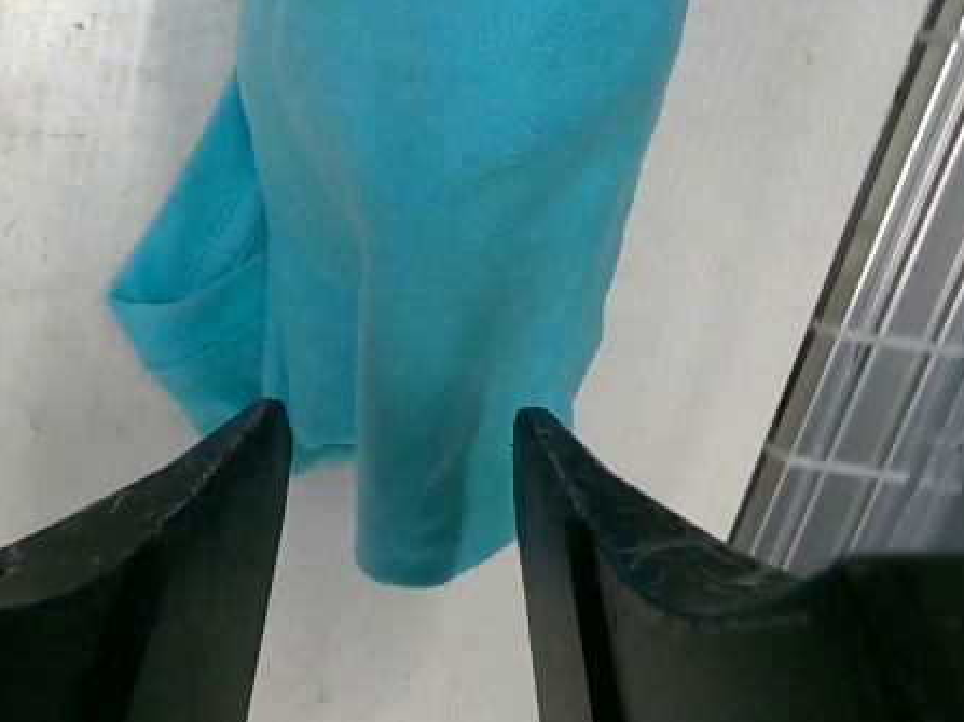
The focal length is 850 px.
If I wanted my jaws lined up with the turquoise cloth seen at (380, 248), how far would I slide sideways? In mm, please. left by 3
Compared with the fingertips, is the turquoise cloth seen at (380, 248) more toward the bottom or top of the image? top
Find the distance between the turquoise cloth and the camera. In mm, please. 141
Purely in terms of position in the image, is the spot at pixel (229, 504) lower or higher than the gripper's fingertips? lower
